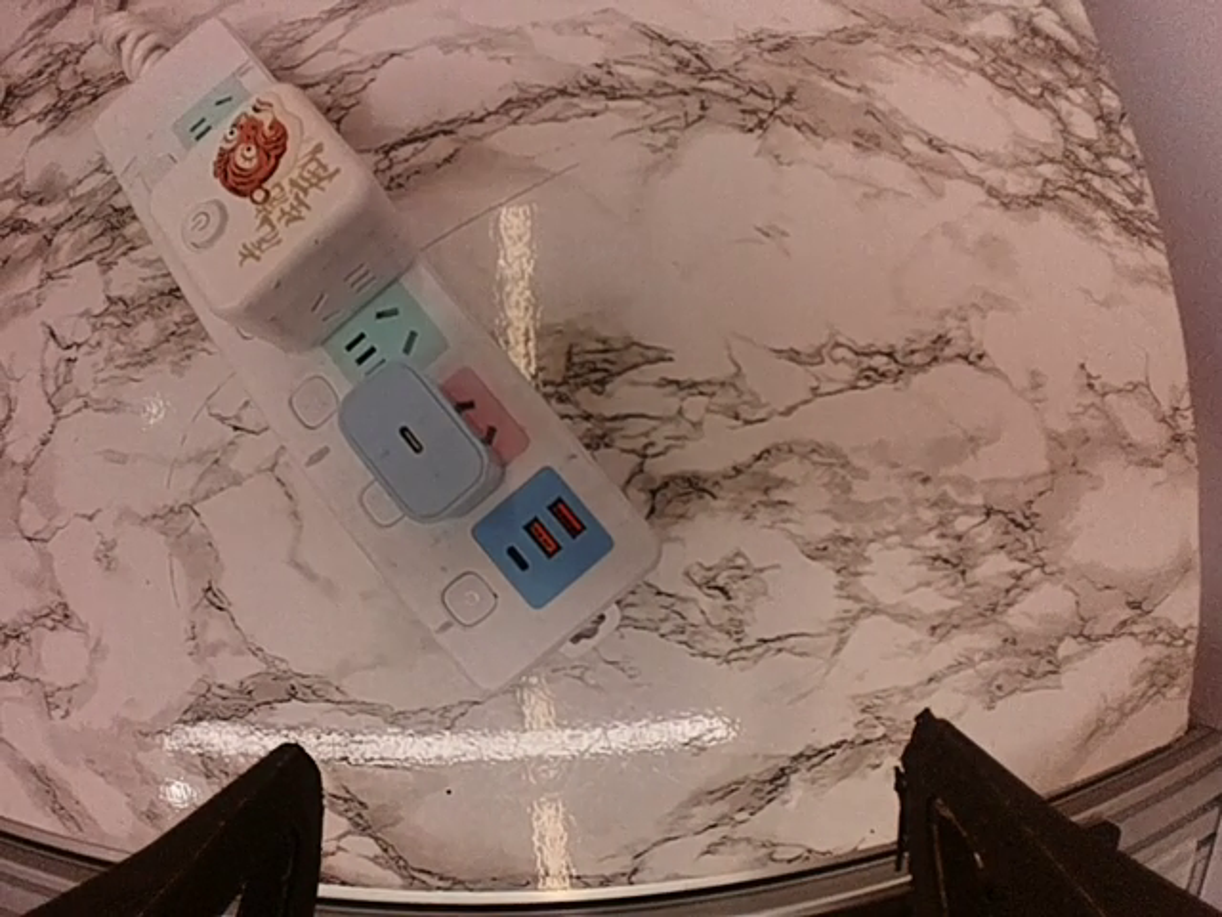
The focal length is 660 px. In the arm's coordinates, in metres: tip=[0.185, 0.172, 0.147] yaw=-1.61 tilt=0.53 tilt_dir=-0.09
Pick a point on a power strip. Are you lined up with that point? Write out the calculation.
Power strip: pixel (489, 520)
Where the gripper would land: (585, 626)
Offset right in the picture: about -0.031 m
Offset up in the picture: about 0.039 m
Picture right, in the arm's axes = (cos(yaw), sin(yaw)) = (cos(-1.61), sin(-1.61)) = (-0.039, -0.999)
Picture up, in the arm's axes = (-sin(yaw), cos(yaw)) = (0.999, -0.039)
Move = offset right * picture right + offset up * picture up = -0.031 * (-0.039, -0.999) + 0.039 * (0.999, -0.039) = (0.040, 0.029) m
Goal = tip + move = (0.185, 0.172) + (0.040, 0.029) = (0.225, 0.201) m
Length of the move = sqrt(0.040^2 + 0.029^2) = 0.049 m
Lined up (within 0.02 m)? 0.049 >= 0.02, so no
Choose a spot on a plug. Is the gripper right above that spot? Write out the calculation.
Plug: pixel (401, 425)
Where the gripper would land: (585, 626)
Offset right in the picture: about -0.049 m
Offset up in the picture: about 0.065 m
Picture right, in the arm's axes = (cos(yaw), sin(yaw)) = (cos(-1.61), sin(-1.61)) = (-0.039, -0.999)
Picture up, in the arm's axes = (-sin(yaw), cos(yaw)) = (0.999, -0.039)
Move = offset right * picture right + offset up * picture up = -0.049 * (-0.039, -0.999) + 0.065 * (0.999, -0.039) = (0.067, 0.046) m
Goal = tip + move = (0.185, 0.172) + (0.067, 0.046) = (0.252, 0.218) m
Length of the move = sqrt(0.067^2 + 0.046^2) = 0.081 m
Lined up (within 0.02 m)? 0.081 >= 0.02, so no
